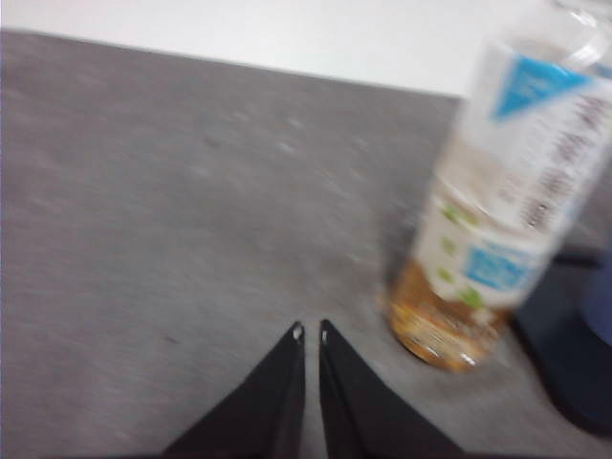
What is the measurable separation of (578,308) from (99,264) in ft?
1.120

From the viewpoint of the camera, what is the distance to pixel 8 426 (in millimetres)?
193

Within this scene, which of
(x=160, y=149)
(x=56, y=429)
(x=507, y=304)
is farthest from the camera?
(x=160, y=149)

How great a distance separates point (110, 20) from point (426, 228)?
0.601 meters

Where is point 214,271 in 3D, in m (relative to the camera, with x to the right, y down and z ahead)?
(-0.068, 0.028, 0.298)

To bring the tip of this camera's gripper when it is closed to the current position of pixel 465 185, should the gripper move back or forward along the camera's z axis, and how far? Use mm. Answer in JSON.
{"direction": "forward", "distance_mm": 92}

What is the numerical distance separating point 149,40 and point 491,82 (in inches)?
23.36

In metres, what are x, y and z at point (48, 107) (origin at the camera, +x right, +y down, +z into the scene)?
(-0.276, -0.128, 0.454)

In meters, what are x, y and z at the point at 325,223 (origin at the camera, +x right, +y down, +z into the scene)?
(0.010, -0.006, 0.370)

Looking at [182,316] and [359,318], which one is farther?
[359,318]

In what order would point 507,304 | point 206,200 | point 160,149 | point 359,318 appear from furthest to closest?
point 160,149 > point 206,200 > point 359,318 > point 507,304

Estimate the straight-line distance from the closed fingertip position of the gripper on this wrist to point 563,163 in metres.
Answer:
0.130

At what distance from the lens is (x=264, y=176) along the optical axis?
16.42 inches

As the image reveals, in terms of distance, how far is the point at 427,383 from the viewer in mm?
252

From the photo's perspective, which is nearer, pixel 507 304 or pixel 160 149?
pixel 507 304

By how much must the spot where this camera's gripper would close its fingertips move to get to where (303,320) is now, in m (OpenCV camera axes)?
(-0.007, 0.028, 0.152)

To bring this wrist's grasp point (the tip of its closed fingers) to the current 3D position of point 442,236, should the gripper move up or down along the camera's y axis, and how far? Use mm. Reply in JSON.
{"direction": "up", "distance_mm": 26}

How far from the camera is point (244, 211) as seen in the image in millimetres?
362

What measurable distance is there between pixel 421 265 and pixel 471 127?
81mm

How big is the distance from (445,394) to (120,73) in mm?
549

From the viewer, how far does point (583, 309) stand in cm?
31.7

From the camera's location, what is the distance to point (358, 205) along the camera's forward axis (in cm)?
40.4

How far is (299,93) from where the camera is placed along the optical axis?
2.075 ft

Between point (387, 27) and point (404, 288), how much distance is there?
0.528 meters

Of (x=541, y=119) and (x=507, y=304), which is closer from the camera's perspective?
(x=541, y=119)

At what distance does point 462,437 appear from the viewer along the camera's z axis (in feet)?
0.746

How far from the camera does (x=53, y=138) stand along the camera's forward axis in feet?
1.330
